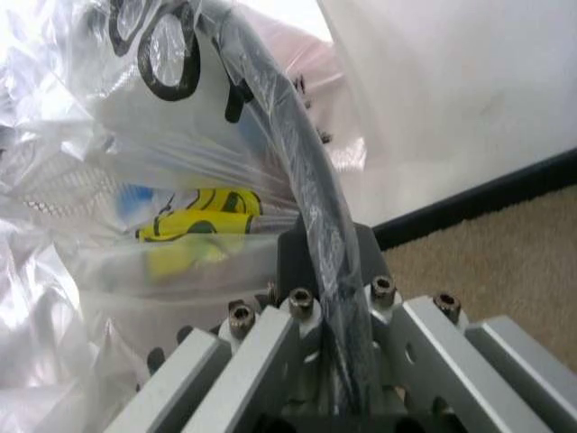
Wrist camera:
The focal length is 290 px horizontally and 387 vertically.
How far does the spot at <560, 336> sit from the spot at <508, 108> in inches?
9
Depth to the spot at <552, 63>, please. Report lengths in inches.
15
Determine whether the spot at <560, 336> is located at a distance greater than 6.4 inches from the camera. Yes or no?
Yes.
Guess how far the spot at <451, 239> is from the lens. Report lengths in inches.
20
Out of the spot at <532, 198> and the spot at <563, 90>, which is closer in?
spot at <563, 90>
